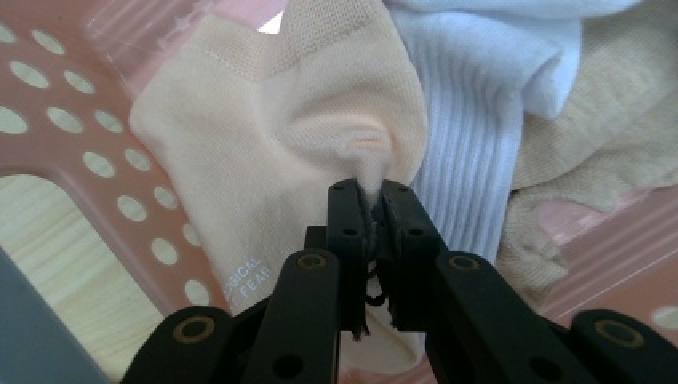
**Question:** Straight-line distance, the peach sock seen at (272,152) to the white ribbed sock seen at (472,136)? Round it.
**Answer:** ~2 in

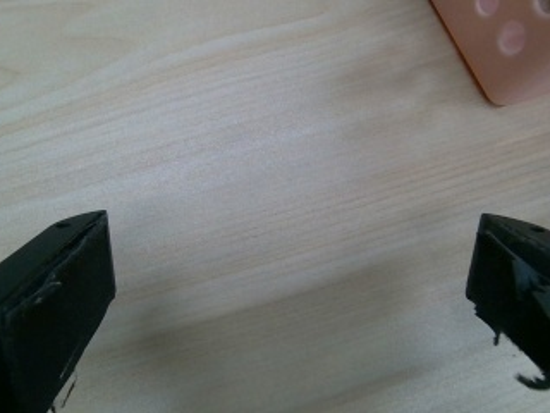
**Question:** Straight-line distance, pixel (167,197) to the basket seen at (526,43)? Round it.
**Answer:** ~5 in

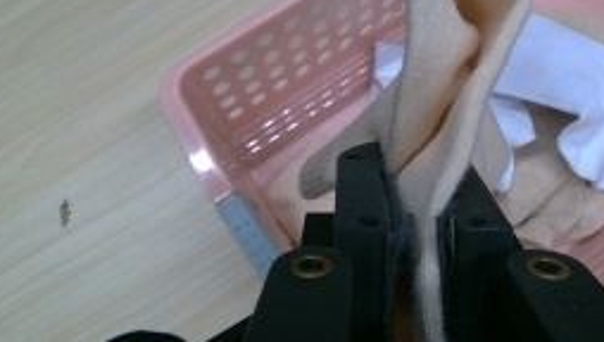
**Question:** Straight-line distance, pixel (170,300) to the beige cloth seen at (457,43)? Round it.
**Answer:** ~10 in

